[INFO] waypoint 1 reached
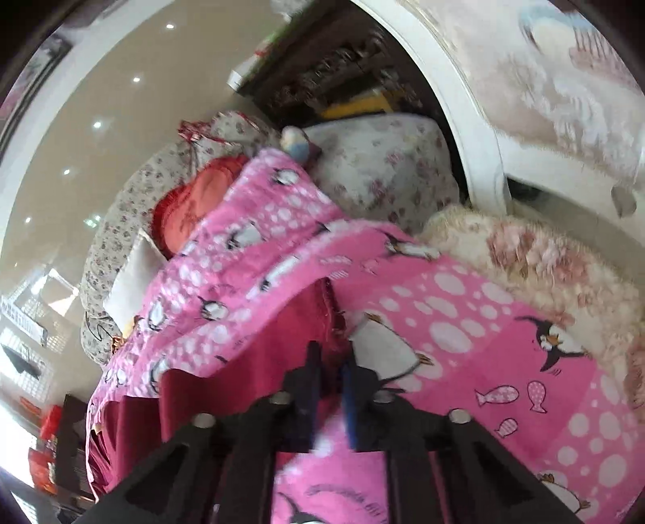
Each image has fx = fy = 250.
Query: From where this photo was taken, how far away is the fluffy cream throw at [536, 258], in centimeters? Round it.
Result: Around 15 cm.
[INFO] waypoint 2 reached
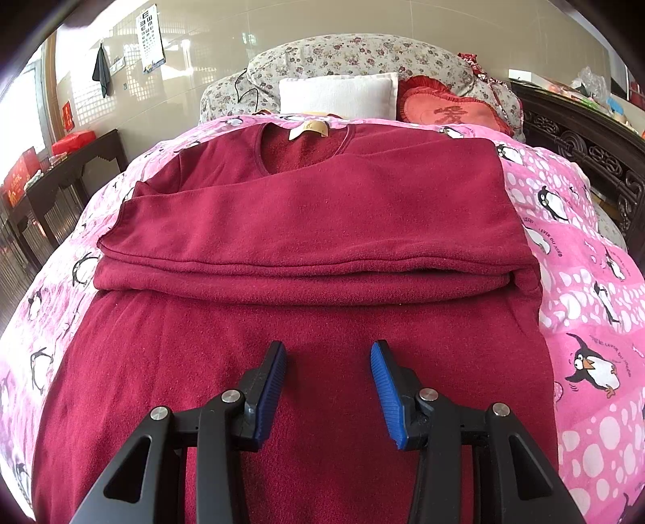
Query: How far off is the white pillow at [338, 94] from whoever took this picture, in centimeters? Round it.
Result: Around 62 cm.
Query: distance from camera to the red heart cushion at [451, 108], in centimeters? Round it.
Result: Around 58 cm.
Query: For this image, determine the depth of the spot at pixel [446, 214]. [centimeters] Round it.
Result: Around 15 cm.
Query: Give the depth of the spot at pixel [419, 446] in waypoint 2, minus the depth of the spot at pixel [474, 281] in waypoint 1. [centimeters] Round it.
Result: -9 cm.
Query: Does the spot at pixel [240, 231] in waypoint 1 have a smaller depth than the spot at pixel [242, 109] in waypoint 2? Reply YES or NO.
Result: YES.
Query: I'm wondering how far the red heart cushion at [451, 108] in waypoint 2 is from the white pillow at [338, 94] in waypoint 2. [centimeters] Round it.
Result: Around 37 cm.
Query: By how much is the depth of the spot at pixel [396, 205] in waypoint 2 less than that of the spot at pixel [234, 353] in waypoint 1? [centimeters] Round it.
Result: 3 cm.
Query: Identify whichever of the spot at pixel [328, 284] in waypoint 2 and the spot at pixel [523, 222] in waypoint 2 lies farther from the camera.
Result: The spot at pixel [523, 222] in waypoint 2.
